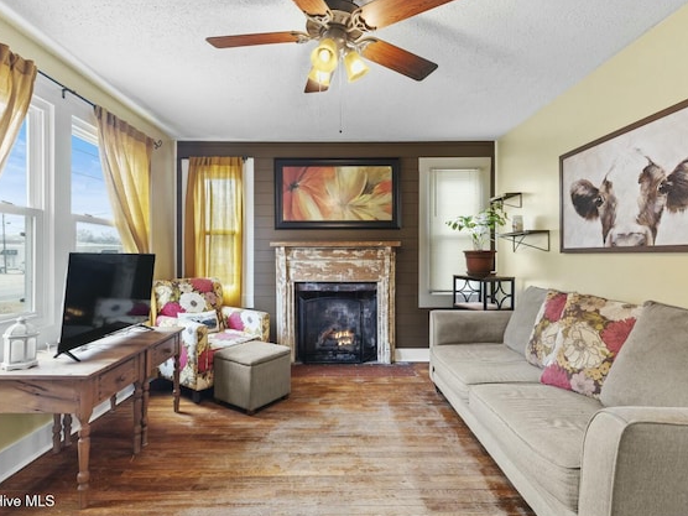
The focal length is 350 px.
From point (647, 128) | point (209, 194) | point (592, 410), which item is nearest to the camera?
point (592, 410)

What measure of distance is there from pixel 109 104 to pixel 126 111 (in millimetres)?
229

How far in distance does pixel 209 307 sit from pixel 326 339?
4.38 ft

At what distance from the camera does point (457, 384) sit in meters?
2.31

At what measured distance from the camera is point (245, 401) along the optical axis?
2665 millimetres

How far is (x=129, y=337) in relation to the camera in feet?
7.64

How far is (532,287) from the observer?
9.64 ft

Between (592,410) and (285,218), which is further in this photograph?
(285,218)

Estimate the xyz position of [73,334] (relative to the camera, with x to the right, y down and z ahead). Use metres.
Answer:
(-1.48, 0.42, 1.88)

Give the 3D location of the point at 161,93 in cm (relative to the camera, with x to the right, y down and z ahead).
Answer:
(-148, -133, 281)

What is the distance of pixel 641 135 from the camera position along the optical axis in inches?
82.2

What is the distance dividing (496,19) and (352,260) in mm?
2509

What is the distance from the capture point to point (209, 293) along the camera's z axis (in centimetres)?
344

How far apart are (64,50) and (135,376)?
2114mm

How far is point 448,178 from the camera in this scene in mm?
4080

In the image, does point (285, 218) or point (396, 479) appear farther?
point (285, 218)

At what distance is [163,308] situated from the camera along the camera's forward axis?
3.21m

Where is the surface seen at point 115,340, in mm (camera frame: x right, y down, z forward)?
(-1477, 536, 2228)

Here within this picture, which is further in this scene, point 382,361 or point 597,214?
point 382,361

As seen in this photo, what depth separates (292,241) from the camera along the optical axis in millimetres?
3997

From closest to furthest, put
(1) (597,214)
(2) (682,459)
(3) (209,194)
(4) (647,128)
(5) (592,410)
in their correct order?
1. (2) (682,459)
2. (5) (592,410)
3. (4) (647,128)
4. (1) (597,214)
5. (3) (209,194)

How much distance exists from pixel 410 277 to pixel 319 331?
1.22 metres

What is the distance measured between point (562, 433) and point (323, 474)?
123cm
